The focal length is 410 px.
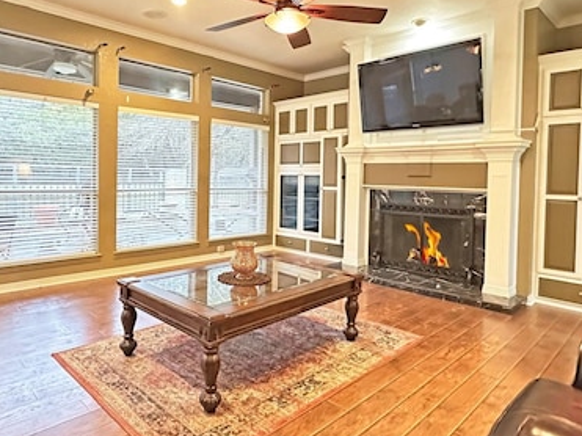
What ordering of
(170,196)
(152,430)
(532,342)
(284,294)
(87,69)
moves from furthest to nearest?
1. (170,196)
2. (87,69)
3. (532,342)
4. (284,294)
5. (152,430)

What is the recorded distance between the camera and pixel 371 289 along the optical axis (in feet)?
15.6

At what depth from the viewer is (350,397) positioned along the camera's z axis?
2505mm

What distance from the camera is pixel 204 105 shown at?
18.4 feet

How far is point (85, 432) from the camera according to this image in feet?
6.63

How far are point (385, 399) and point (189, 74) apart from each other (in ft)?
15.3

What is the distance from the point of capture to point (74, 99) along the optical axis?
4.30 metres

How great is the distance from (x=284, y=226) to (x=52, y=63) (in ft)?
13.5

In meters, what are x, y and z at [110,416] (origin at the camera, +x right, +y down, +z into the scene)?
(-0.96, 1.03, 2.16)

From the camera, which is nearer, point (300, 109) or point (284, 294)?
point (284, 294)

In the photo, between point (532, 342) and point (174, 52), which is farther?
point (174, 52)

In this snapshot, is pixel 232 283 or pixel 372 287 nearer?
pixel 232 283

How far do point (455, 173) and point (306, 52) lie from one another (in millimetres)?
2676

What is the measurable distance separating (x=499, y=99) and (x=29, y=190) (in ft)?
16.3

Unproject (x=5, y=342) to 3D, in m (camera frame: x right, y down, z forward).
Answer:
(-2.11, 0.91, 2.91)

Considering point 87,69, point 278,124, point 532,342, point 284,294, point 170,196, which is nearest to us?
point 284,294

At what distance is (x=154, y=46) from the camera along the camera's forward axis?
4.93 metres

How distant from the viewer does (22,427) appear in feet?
6.61

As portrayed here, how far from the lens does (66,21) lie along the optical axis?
13.6 ft

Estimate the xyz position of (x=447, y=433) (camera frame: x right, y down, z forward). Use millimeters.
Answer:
(759, 1058, 2249)

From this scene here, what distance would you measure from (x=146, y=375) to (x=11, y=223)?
8.77ft

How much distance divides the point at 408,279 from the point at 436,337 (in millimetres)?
1572

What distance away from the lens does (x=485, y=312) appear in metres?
4.19
